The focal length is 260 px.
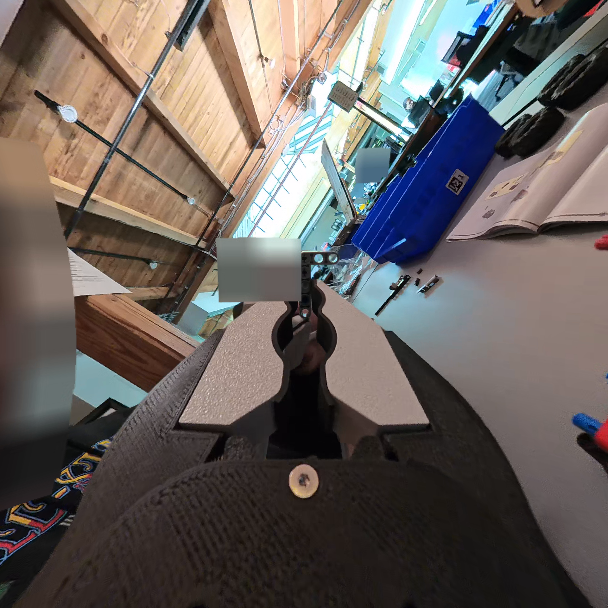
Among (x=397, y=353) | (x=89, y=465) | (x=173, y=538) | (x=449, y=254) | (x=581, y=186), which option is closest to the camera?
(x=173, y=538)

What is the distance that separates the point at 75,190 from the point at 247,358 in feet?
11.36

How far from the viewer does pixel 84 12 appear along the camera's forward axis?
1758 millimetres

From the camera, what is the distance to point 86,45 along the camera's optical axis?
2.10 metres

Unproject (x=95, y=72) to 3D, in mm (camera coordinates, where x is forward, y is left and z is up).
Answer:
(2267, 1851, 2056)

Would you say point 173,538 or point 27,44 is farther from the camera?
point 27,44

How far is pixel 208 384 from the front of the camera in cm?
7.3

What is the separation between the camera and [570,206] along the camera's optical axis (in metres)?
0.21

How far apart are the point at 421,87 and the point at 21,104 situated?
5614mm

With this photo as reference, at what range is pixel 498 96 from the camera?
3742mm

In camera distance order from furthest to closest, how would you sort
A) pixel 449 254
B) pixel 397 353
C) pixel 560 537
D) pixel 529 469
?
pixel 449 254, pixel 529 469, pixel 560 537, pixel 397 353

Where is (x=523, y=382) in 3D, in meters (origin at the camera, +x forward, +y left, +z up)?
(0.175, -0.150, -0.053)

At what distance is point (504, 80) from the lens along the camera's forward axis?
12.111 feet

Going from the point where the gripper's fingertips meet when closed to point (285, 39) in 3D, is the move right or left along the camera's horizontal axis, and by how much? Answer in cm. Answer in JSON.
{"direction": "left", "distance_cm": 31.0}

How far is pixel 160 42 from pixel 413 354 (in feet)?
12.98

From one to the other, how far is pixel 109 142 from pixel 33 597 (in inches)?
147.50

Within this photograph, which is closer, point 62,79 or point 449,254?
point 449,254

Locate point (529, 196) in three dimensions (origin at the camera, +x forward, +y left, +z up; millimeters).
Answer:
(260, -230, 110)

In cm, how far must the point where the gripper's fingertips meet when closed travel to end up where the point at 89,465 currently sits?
34.4

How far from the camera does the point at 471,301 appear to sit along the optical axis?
27.9 cm

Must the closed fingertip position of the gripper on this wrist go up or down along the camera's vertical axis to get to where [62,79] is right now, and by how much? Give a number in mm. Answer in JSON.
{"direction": "up", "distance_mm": 1831}

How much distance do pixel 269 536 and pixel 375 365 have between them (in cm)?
5.0

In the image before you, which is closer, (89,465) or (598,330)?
(598,330)

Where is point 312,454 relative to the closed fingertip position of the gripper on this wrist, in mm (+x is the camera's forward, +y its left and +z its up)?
(177, -11, -208)

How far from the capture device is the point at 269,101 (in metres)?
4.94

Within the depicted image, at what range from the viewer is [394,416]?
0.07 metres

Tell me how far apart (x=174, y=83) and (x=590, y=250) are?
419.6 cm
